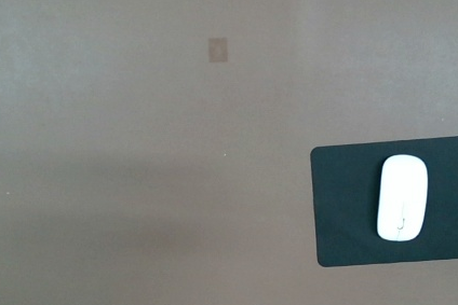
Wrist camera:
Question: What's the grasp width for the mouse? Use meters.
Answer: 0.060 meters.

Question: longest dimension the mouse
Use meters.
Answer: 0.112 meters.

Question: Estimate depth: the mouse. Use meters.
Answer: 0.528 meters.

